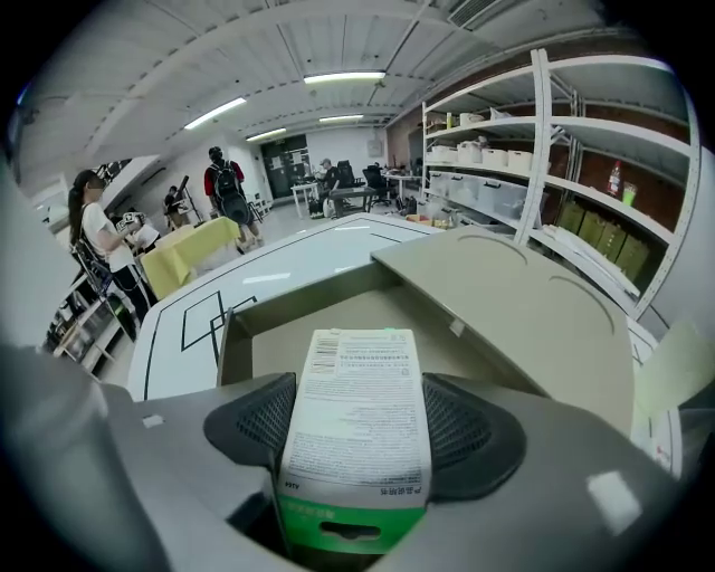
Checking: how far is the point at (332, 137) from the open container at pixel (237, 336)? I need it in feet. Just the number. 20.8
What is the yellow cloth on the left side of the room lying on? The yellow cloth is draped over a table.
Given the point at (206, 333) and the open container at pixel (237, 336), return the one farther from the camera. point at (206, 333)
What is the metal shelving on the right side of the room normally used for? It is normally used for storing and organizing items.
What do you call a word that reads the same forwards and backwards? A word that reads the same in both directions is called a palindrome.
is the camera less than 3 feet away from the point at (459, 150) no
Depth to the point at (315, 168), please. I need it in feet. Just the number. 15.0
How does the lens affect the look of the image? Strong fisheye distortion with dark corners.
